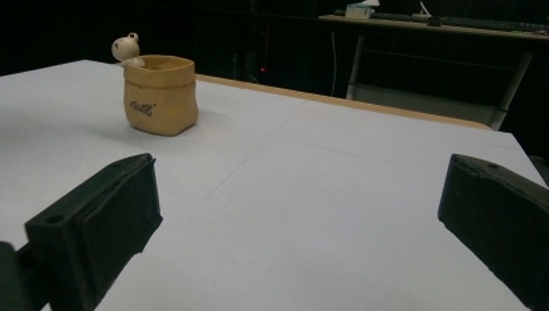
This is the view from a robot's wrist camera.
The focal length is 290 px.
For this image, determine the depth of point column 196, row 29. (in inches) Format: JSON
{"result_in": 56.4}

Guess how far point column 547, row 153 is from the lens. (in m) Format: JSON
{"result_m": 1.490}

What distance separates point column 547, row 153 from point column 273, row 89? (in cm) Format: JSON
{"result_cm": 169.2}

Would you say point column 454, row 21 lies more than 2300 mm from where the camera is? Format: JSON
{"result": false}

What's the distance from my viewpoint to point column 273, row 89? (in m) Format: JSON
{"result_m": 0.573}

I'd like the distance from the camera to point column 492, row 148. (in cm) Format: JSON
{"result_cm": 34.7}

